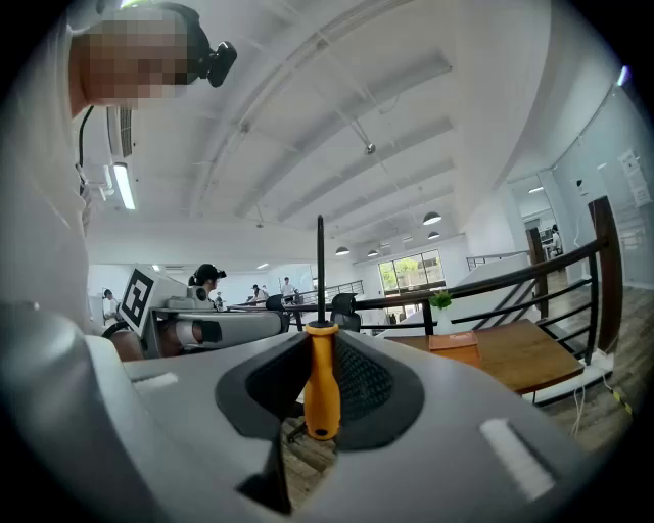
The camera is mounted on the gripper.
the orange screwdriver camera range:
10 cm
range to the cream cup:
No cream cup in this image
